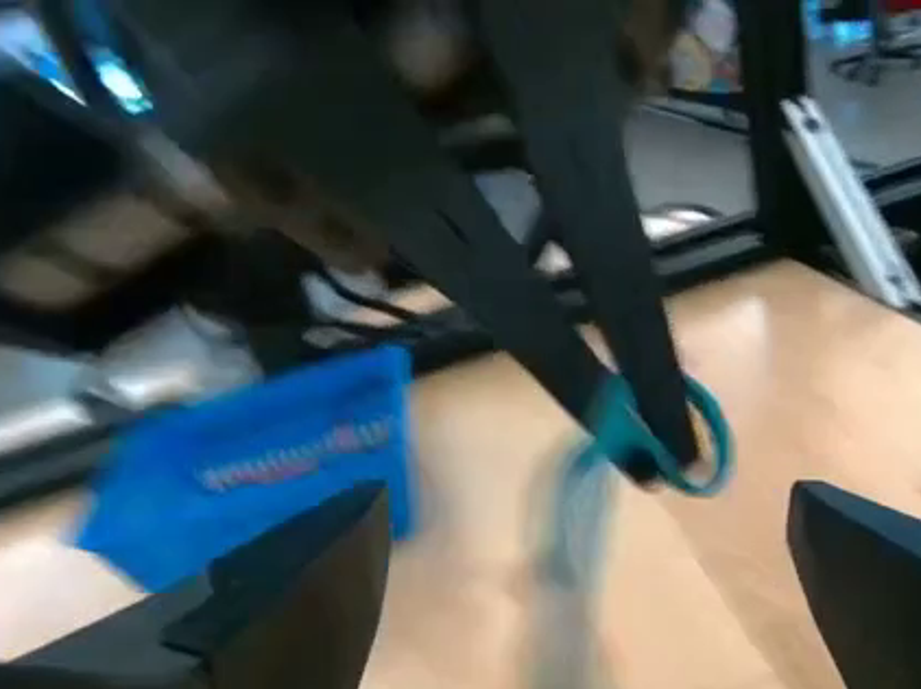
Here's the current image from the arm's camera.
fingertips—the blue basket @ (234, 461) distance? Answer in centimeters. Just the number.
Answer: 35.0
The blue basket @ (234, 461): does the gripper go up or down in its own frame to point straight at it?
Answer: down
